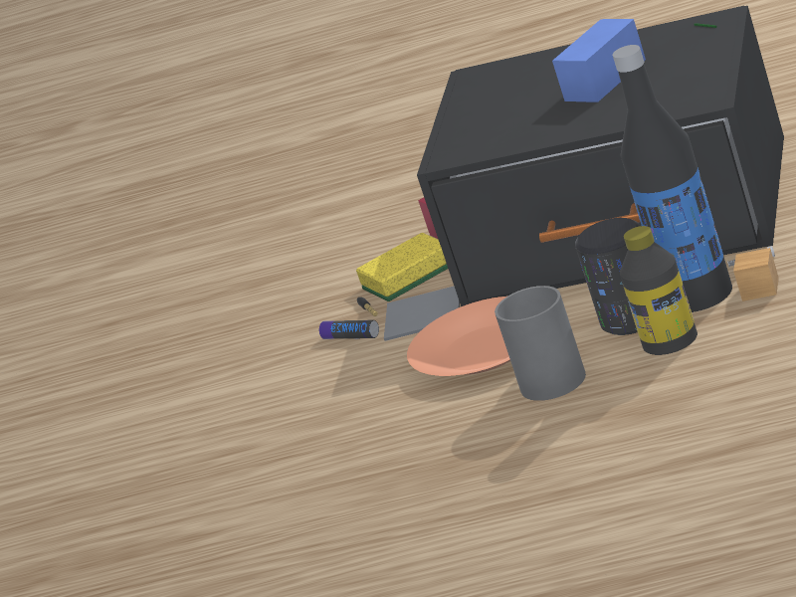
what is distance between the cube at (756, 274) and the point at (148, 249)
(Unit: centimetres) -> 95
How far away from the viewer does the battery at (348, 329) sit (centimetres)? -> 350
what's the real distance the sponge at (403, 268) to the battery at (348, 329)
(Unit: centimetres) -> 12
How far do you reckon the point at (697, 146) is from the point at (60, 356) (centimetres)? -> 86
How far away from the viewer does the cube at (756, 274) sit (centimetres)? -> 329
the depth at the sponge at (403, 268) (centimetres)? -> 357
